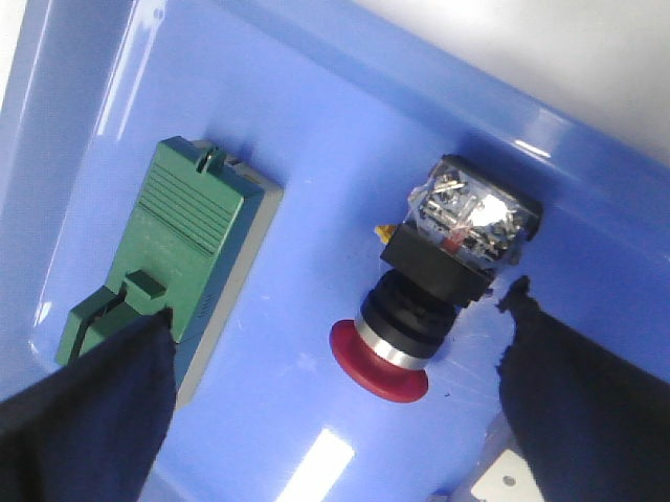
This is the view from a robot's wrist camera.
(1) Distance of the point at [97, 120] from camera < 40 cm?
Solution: Yes.
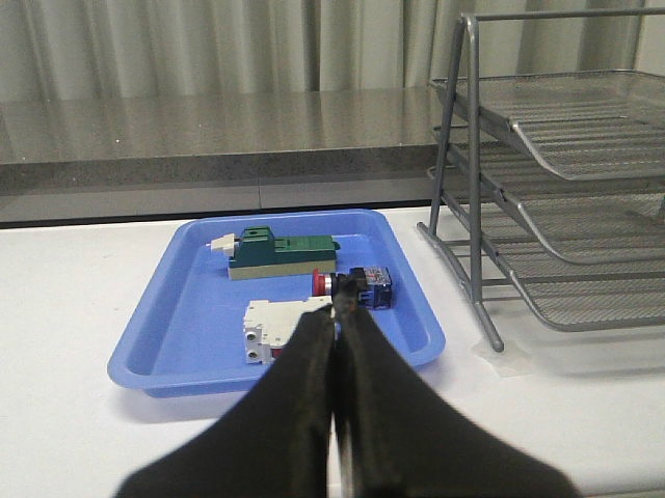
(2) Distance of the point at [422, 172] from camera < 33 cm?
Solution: No.
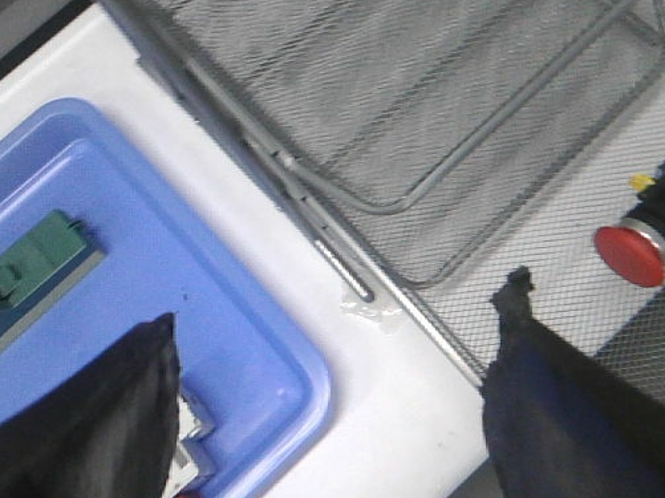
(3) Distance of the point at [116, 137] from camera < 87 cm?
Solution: Yes.
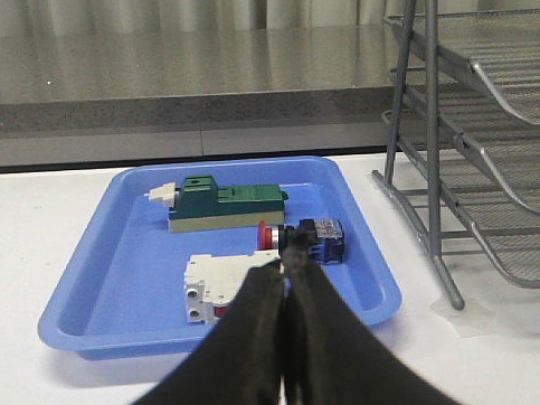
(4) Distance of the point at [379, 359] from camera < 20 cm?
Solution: Yes.
